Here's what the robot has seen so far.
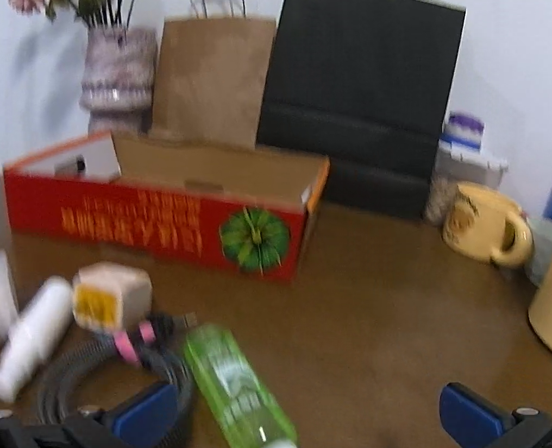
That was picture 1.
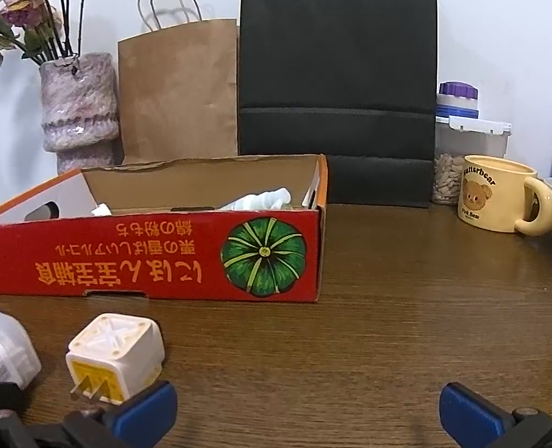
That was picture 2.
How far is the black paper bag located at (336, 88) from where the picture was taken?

49.2 centimeters.

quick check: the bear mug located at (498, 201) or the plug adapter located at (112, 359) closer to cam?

The plug adapter.

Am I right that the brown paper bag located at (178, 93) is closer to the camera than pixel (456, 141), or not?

Nope.

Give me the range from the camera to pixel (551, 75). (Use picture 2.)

52.2 centimeters.

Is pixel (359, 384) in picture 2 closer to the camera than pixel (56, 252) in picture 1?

Yep.

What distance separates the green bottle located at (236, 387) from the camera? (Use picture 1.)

18.4 centimeters.

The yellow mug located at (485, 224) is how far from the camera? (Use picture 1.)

45.7 centimeters.

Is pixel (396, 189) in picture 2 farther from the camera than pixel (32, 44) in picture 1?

Nope.

